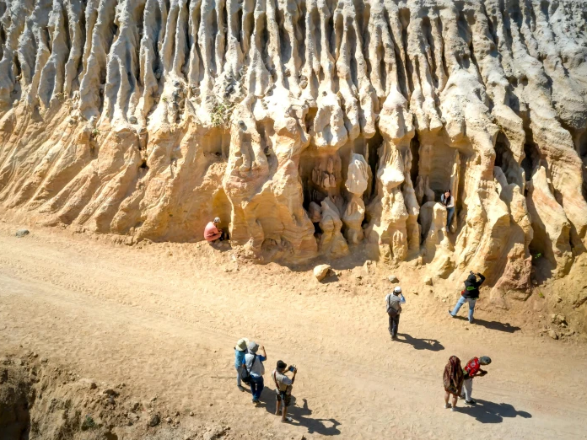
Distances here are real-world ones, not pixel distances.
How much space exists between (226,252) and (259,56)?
22.0ft

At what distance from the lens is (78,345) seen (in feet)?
34.4

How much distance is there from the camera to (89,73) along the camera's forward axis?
1564 cm

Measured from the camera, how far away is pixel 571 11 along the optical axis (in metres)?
15.7

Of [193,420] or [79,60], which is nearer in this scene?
[193,420]

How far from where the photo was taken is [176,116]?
14955mm

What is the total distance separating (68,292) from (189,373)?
452cm

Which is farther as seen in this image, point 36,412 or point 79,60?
point 79,60

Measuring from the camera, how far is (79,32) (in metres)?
16.2

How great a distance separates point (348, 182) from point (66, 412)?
9682 millimetres

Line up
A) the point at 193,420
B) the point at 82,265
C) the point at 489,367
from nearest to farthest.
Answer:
the point at 193,420 < the point at 489,367 < the point at 82,265

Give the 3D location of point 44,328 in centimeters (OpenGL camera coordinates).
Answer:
(-595, -259, -1086)

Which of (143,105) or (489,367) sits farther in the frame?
(143,105)

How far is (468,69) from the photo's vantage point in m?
15.0

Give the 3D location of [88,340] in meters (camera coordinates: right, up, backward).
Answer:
(-4.80, -2.84, -10.65)

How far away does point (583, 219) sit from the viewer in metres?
12.5

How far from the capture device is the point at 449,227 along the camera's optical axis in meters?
14.0

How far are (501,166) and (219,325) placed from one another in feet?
32.4

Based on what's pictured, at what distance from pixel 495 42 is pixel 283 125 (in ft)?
26.7

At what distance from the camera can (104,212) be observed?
14.7 metres

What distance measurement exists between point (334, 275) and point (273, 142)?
4.61 meters

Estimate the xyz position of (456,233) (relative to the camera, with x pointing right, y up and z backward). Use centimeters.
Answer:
(510, -41, -1399)

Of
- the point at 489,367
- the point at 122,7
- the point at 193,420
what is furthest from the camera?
the point at 122,7
